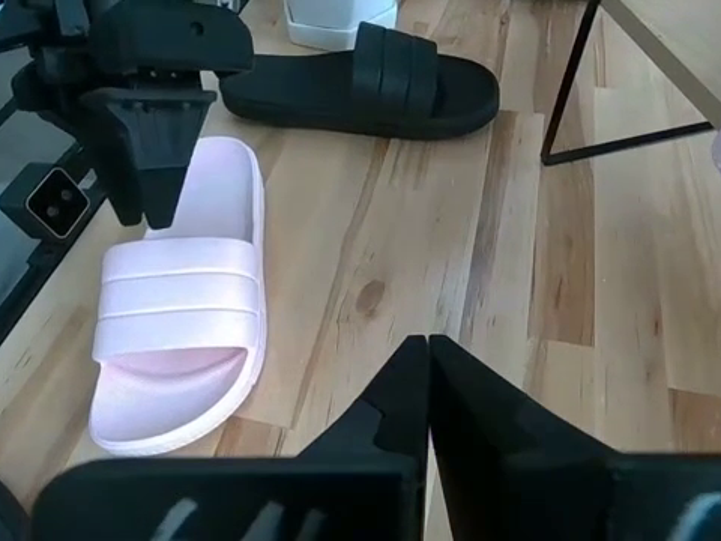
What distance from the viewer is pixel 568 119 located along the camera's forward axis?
0.430 metres

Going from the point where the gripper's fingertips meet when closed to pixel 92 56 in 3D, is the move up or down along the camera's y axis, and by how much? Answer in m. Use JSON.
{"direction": "up", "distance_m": 0.110}

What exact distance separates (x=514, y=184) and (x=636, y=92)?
171 millimetres

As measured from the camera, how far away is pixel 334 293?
1.154 feet

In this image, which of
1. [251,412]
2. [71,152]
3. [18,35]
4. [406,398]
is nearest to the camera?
[406,398]

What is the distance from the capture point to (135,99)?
0.228m

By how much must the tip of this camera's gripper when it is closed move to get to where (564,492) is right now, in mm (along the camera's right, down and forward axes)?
(1, 0, -67)

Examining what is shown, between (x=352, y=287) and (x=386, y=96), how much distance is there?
0.541 ft

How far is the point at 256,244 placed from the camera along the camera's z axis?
1.159ft

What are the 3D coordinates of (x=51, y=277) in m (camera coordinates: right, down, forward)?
(-0.237, 0.005, 0.385)

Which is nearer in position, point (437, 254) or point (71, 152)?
point (437, 254)

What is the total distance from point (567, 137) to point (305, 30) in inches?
11.48

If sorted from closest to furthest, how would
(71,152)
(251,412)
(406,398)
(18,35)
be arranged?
(406,398) < (18,35) < (251,412) < (71,152)

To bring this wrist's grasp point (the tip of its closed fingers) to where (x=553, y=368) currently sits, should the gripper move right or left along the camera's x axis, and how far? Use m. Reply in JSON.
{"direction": "right", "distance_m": 0.106}

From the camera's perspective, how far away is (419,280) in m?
0.351

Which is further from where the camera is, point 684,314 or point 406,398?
point 684,314

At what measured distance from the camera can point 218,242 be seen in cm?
31.2

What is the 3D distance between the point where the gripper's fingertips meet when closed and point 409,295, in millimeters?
237

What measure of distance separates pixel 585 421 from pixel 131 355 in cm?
27.1

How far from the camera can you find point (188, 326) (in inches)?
11.50

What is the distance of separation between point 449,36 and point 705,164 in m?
0.284

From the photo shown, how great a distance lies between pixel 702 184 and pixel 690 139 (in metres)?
0.053

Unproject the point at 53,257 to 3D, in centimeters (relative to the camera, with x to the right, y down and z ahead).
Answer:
(-23.9, -1.0, 39.1)

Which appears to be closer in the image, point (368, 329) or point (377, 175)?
point (368, 329)

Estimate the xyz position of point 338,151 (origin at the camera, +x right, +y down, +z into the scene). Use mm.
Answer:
(-19, -106, 435)

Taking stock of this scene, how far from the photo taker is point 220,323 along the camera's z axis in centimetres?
29.6

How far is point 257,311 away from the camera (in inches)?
12.58
